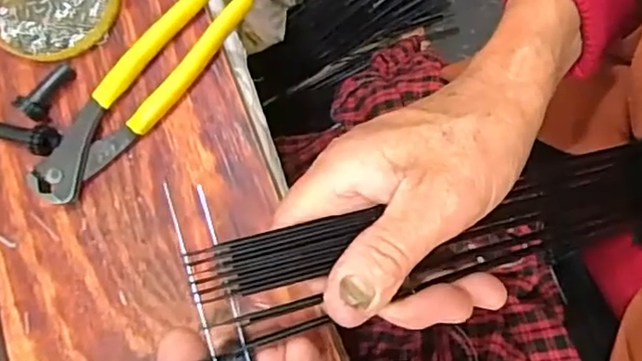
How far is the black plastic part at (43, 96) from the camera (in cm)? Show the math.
Opposite edges: (70, 64), (26, 116)
Physical span ≈ 4.1 cm
Apparent span = √((70 - 26)² + (116 - 64)²) = 68 px
Focal length ≈ 620 px
Depth = focal length × physical span / apparent span = 620 × 4.1 / 68 = 37.4 cm
